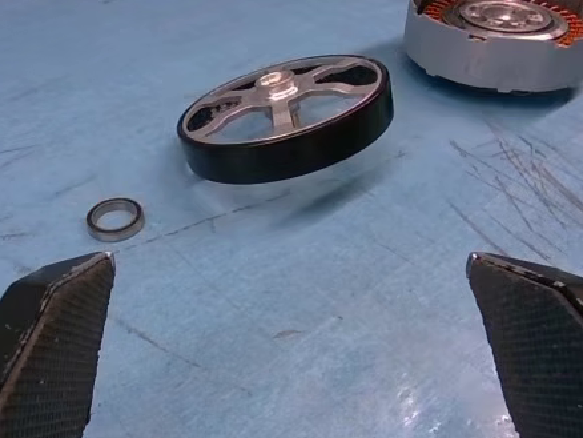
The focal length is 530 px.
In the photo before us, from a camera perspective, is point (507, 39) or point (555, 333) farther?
point (507, 39)

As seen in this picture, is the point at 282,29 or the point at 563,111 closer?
the point at 563,111

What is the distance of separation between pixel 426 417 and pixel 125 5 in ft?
1.096

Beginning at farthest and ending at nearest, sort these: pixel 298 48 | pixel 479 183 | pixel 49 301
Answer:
1. pixel 298 48
2. pixel 479 183
3. pixel 49 301

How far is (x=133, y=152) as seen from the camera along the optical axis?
22.5 centimetres

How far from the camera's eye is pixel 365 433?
0.134 meters

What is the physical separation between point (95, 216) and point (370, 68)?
4.78 inches

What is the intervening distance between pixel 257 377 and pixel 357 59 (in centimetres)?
13.9

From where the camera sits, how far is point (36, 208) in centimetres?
19.4

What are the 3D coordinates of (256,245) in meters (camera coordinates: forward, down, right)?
(0.184, 0.009, -0.013)

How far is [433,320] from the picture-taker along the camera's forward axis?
0.162 m

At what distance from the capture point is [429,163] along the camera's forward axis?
21.9 centimetres

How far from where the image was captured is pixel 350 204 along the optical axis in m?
0.202

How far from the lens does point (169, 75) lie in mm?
280

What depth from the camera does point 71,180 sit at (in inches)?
8.20

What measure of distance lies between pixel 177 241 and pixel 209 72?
131mm

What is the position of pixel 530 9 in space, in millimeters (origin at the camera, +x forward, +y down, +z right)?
(278, -107, 122)

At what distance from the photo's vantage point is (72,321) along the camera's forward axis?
0.082 metres

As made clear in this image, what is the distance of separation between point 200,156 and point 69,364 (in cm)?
12.5

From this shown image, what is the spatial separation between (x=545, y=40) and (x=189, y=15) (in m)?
0.217

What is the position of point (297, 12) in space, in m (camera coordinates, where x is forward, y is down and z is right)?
(0.350, -0.138, 0.004)

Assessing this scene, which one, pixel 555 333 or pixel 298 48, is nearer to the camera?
pixel 555 333

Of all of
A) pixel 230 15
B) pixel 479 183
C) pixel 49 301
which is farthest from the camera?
pixel 230 15
